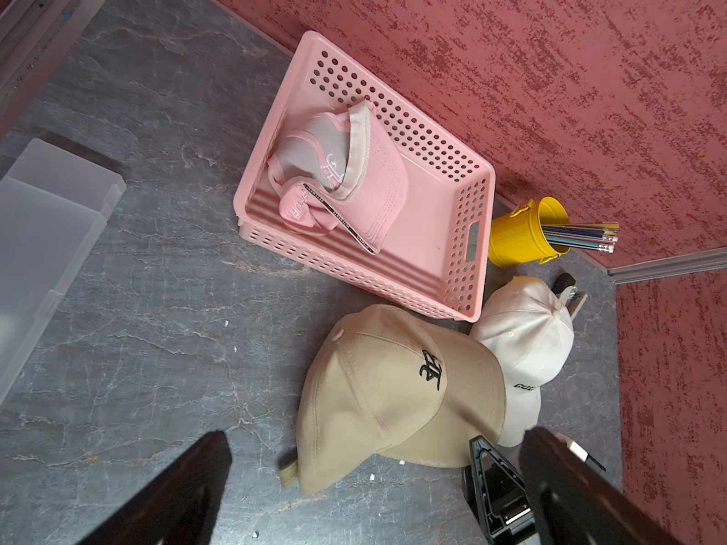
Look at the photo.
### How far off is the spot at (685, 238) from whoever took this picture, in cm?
64.5cm.

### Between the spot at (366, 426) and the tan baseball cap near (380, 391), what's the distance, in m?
0.036m.

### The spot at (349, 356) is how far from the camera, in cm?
32.1cm.

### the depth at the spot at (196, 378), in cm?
33.0cm.

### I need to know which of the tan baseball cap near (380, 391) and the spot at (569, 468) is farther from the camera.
The tan baseball cap near (380, 391).

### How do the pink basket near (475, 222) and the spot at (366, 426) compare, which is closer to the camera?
The spot at (366, 426).

